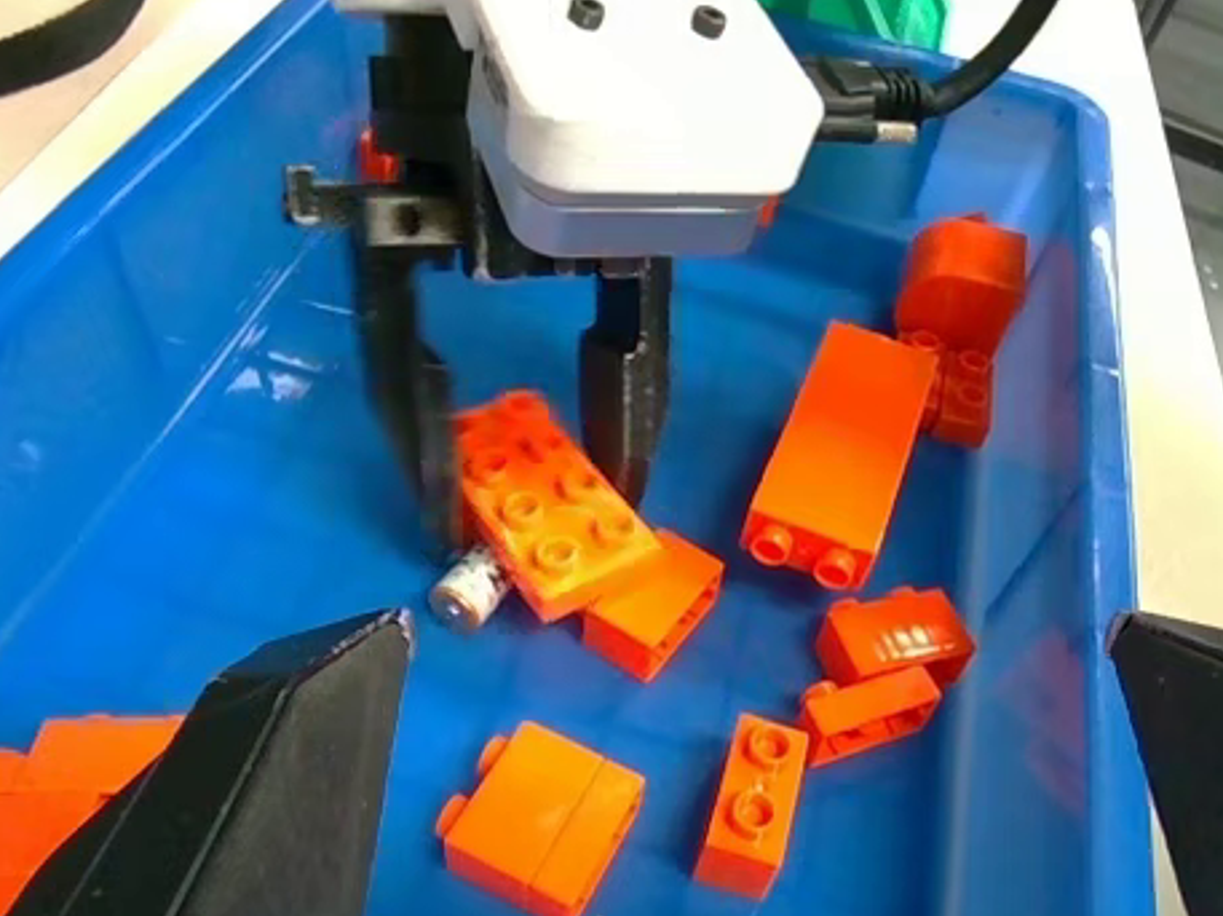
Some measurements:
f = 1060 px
how wide the orange block located at column 833, row 472 is?
2.9 centimetres
